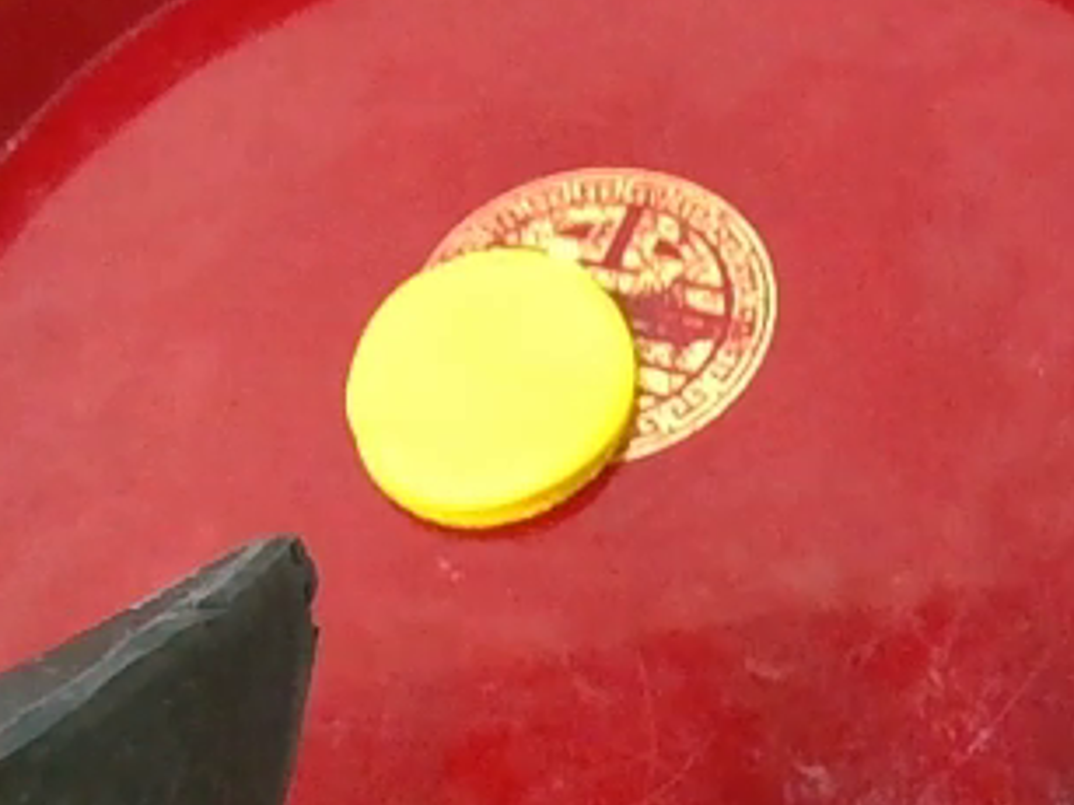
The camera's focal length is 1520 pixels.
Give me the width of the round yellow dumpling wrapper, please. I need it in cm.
5.2
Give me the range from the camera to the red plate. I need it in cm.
32.9
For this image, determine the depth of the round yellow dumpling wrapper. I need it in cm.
26.5
